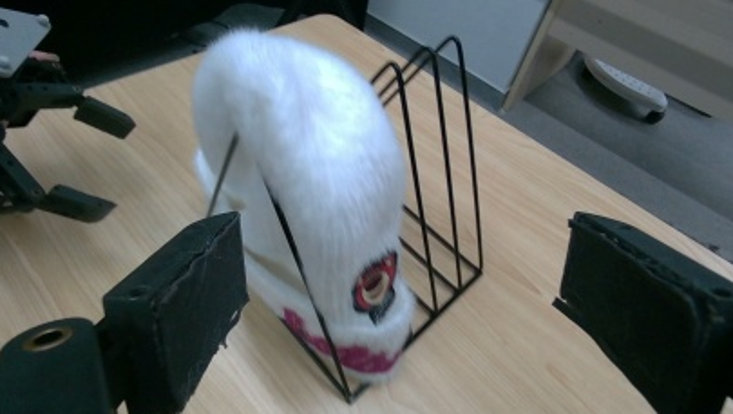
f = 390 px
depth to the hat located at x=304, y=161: 158mm.
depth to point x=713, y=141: 1559mm.
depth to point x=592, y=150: 1435mm.
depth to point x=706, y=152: 1507mm.
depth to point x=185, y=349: 68mm.
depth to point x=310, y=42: 557mm.
